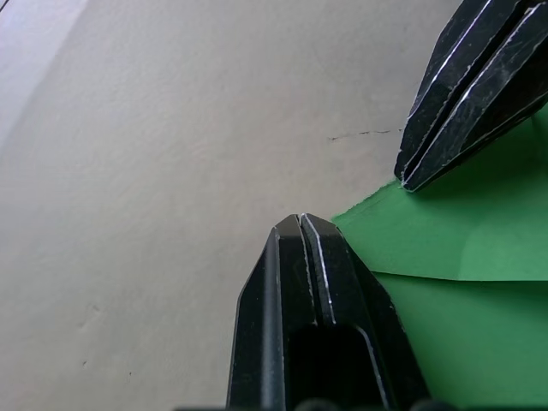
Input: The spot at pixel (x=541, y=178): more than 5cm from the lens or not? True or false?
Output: True.
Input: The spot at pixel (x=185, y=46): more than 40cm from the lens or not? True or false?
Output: False.
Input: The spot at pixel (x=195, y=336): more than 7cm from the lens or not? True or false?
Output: True.
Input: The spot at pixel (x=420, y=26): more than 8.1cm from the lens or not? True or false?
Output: True.
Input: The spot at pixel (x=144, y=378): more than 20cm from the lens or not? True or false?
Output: False.
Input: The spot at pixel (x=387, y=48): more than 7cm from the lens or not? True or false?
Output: True.
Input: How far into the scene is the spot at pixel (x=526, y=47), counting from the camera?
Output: ~7.5cm.
